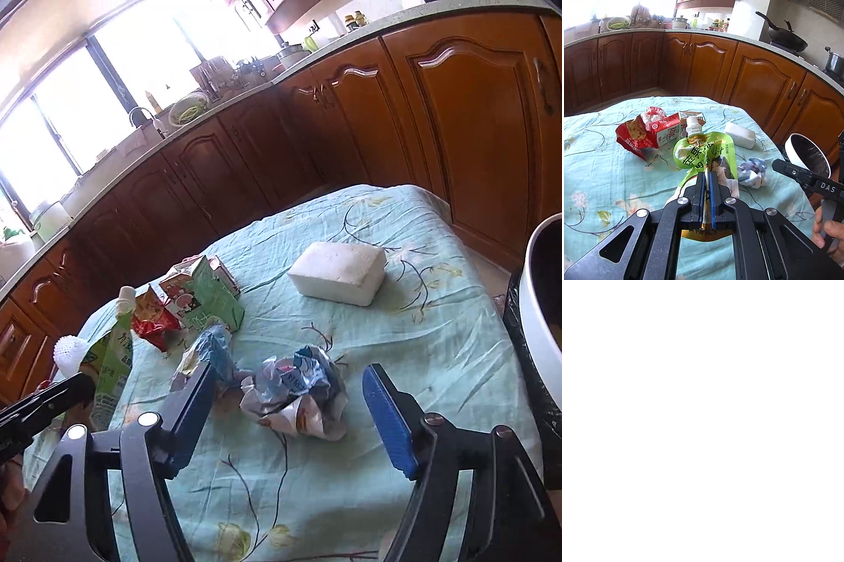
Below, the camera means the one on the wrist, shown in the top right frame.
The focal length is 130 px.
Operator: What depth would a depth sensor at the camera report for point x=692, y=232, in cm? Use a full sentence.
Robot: Point x=692, y=232 sits 8.1 centimetres from the camera.
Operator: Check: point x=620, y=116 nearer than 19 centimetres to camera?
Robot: No
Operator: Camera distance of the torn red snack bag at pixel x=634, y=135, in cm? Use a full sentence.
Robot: Along the camera's viewing axis, the torn red snack bag at pixel x=634, y=135 is 22.5 centimetres out.
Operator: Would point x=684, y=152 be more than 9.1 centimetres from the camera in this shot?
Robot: Yes
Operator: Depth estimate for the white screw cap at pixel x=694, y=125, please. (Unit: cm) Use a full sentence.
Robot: Seen from the camera, the white screw cap at pixel x=694, y=125 lies at a depth of 16.7 centimetres.
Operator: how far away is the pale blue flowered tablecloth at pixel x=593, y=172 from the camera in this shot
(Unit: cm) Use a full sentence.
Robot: The camera's distance to the pale blue flowered tablecloth at pixel x=593, y=172 comes out to 18.5 centimetres.
